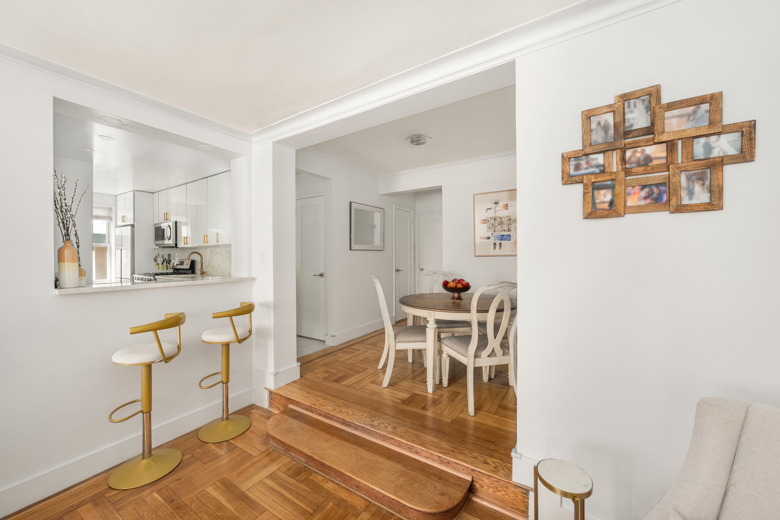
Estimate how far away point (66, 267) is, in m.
1.922
